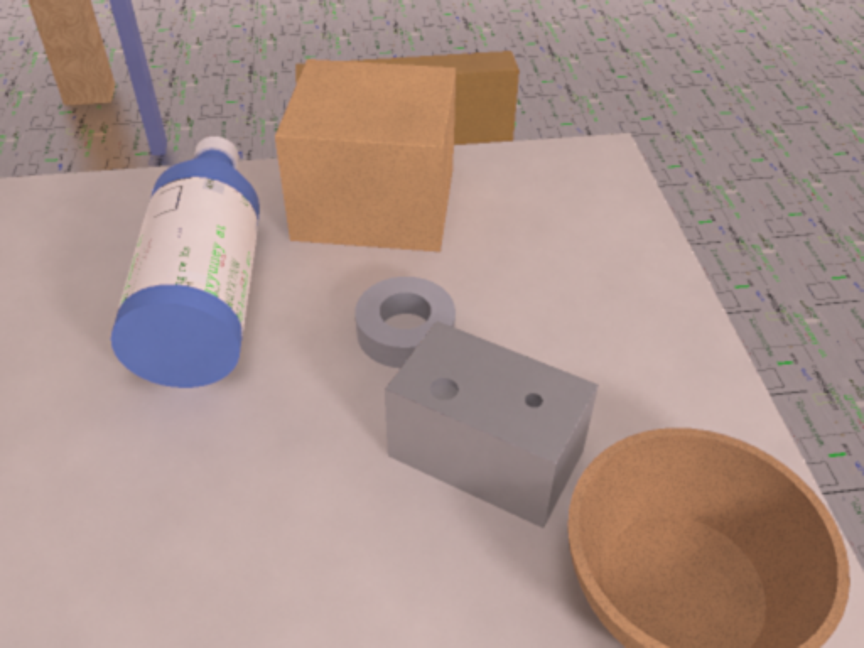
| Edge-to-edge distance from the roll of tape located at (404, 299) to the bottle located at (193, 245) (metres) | 0.065 m |
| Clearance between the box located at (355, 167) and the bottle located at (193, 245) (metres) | 0.017 m |
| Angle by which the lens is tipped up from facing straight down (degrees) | 44 degrees |
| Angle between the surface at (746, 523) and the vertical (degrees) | 27 degrees |
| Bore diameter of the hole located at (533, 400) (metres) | 0.009 m |
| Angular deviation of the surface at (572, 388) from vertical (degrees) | 90 degrees |
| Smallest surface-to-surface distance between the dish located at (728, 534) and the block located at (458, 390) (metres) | 0.011 m |
